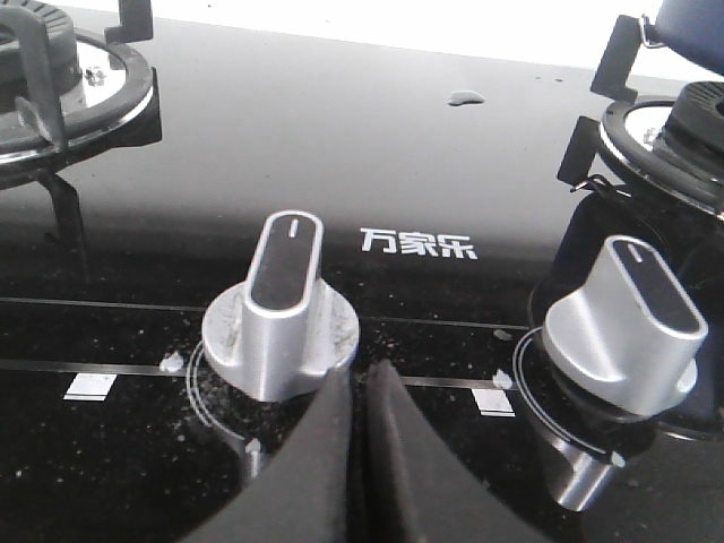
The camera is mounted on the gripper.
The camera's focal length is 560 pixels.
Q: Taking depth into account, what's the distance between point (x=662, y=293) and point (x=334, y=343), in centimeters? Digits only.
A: 8.8
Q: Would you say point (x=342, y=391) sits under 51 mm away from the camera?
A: no
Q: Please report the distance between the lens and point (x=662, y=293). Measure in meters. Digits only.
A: 0.149
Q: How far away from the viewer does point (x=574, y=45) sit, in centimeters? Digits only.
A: 55.7
